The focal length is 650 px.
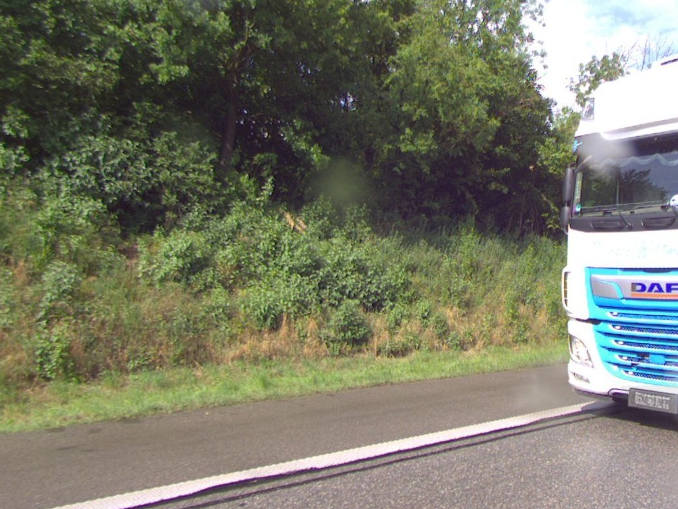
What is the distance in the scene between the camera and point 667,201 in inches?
252

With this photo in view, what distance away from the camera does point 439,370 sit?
11.1 metres

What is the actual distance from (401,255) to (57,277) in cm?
869

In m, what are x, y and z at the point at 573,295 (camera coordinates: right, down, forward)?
(2.65, 0.45, 7.09)

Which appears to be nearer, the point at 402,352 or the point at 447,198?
the point at 402,352

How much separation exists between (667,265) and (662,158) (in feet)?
3.84

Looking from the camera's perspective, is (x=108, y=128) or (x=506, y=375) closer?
(x=506, y=375)

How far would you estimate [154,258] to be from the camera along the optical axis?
43.8 ft

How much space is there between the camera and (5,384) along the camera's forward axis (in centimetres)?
956

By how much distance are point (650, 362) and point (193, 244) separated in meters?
9.37

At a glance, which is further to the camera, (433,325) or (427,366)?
(433,325)

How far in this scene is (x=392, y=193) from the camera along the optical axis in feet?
70.3

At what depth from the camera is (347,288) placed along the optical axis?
14.4 meters

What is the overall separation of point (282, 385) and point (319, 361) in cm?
310

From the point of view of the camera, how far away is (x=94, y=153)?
46.1 feet

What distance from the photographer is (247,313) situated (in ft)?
41.5

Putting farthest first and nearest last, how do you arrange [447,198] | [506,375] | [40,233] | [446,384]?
[447,198] → [40,233] → [506,375] → [446,384]

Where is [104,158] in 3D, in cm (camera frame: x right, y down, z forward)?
(-475, -187, 1395)

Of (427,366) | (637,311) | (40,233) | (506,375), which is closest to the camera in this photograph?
(637,311)

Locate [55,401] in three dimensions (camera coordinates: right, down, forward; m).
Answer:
(-3.96, 1.99, 9.54)

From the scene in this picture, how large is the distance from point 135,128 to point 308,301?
5.29 meters

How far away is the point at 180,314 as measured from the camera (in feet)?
37.8

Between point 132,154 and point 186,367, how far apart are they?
17.3ft
